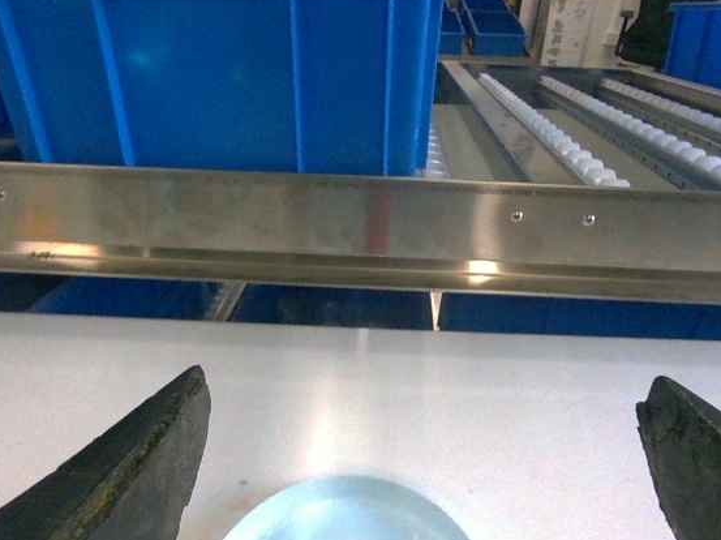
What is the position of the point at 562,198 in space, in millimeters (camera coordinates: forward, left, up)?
(392, -156, 55)

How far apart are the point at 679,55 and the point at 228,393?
121.4 centimetres

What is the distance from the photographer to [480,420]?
0.432m

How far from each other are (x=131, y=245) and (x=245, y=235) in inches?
3.91

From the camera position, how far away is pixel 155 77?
0.371 m

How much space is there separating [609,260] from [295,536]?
1.046ft

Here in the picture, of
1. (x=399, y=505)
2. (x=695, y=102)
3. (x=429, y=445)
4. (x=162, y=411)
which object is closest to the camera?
(x=162, y=411)

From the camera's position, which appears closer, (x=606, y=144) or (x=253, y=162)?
(x=253, y=162)

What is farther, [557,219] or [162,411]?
[557,219]

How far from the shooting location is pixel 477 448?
1.343ft

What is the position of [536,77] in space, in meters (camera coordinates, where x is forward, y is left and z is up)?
(1.218, -0.422, 0.462)

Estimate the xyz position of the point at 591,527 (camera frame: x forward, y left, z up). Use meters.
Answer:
(0.358, -0.163, -0.182)

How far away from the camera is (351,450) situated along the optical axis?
1.334 feet

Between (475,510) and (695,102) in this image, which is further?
(695,102)

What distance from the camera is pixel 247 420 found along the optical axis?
42.9 cm

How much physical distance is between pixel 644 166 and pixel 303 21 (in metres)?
0.554

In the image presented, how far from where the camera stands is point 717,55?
0.990m

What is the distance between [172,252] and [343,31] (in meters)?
0.224

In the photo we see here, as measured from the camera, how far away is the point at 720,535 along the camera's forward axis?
0.253 feet

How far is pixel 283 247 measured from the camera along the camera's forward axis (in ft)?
1.395

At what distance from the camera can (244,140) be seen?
1.283ft

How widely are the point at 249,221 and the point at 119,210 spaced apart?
0.104 meters

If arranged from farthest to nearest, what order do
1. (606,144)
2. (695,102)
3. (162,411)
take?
(695,102)
(606,144)
(162,411)
